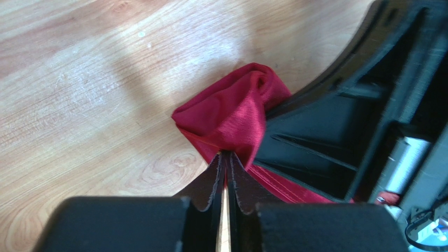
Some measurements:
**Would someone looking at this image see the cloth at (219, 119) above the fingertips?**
yes

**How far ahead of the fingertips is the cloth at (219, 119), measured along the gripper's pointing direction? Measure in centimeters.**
1.0

